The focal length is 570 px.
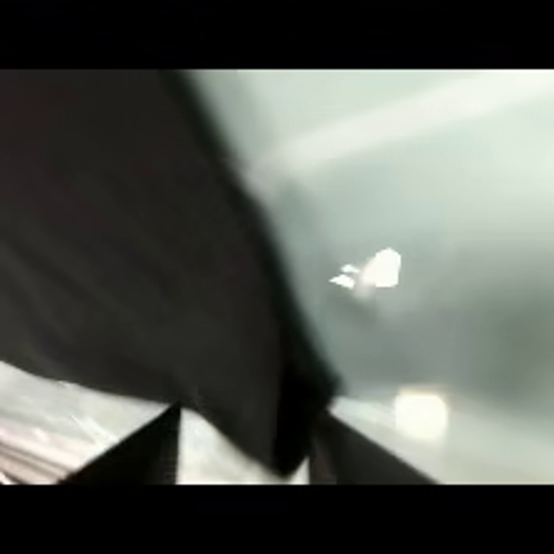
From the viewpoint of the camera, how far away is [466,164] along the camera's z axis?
0.346ft

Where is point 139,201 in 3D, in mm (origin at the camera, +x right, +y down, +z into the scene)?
(-27, -28, 151)

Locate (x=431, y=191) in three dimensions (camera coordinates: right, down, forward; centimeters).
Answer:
(3.8, -2.3, 11.3)

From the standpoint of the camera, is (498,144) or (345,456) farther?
(345,456)

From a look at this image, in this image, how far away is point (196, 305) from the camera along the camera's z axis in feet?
0.551

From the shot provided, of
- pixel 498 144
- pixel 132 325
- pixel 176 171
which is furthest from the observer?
pixel 132 325

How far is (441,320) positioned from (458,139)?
4.8 cm

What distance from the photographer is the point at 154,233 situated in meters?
0.156

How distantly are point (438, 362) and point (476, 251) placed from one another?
0.038m

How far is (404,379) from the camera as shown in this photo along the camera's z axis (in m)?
0.151

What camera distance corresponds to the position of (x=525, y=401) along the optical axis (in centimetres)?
14.0

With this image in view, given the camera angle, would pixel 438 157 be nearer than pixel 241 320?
Yes

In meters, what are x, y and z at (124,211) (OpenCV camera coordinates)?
(-0.032, -0.027, 0.156)

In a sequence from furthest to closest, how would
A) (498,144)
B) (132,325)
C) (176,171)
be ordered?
1. (132,325)
2. (176,171)
3. (498,144)

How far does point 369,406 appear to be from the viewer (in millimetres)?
173

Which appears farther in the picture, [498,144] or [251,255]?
[251,255]

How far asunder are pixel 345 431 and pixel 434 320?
0.150ft

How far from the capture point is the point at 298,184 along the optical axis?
0.405 ft

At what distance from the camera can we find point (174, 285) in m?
0.167

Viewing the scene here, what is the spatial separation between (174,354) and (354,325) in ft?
0.233

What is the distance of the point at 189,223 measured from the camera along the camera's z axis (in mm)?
147

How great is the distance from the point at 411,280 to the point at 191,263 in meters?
0.060
